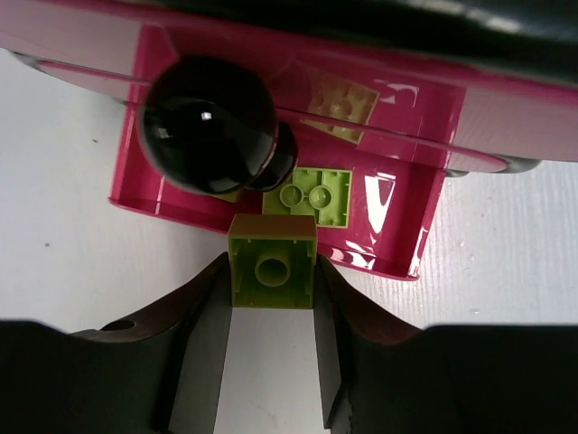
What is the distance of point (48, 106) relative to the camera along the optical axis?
241 mm

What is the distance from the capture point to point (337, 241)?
0.726ft

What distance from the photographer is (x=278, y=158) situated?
0.13 metres

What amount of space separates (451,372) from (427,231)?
0.523ft

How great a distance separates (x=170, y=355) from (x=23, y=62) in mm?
129

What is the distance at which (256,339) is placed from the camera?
24.3 cm

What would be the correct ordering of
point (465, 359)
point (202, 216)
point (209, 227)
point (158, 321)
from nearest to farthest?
point (465, 359) < point (158, 321) < point (209, 227) < point (202, 216)

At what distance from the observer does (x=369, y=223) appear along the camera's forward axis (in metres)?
0.22

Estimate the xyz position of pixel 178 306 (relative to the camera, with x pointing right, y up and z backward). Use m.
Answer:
(-0.028, -0.021, -0.088)

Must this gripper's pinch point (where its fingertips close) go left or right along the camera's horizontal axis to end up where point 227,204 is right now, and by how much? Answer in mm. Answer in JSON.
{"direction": "left", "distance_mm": 32}

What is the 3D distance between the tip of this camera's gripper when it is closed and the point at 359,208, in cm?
8.8

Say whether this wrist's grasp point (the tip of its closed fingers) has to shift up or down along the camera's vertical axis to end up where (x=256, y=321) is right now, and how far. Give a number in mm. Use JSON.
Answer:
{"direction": "down", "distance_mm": 51}

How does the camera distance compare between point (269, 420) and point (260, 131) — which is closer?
point (260, 131)

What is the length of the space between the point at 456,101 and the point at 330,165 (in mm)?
153

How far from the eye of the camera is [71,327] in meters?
0.26

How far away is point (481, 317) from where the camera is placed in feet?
0.74

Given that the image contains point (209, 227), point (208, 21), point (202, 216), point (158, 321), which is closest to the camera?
point (208, 21)

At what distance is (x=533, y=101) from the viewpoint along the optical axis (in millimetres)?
54

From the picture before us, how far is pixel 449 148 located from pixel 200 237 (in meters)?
0.17

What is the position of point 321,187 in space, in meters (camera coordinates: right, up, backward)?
(0.017, 0.019, -0.192)

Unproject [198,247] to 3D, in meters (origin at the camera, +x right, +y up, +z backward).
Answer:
(-0.062, -0.017, -0.241)

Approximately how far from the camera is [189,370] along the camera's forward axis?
0.08m

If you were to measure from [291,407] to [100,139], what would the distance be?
22.7 centimetres

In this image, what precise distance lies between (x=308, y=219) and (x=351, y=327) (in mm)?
71

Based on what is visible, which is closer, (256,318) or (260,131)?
(260,131)

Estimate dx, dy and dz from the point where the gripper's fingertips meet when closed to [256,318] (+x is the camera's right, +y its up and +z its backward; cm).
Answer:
(-1.6, -4.9, -9.2)

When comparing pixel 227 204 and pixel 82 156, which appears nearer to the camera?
pixel 227 204
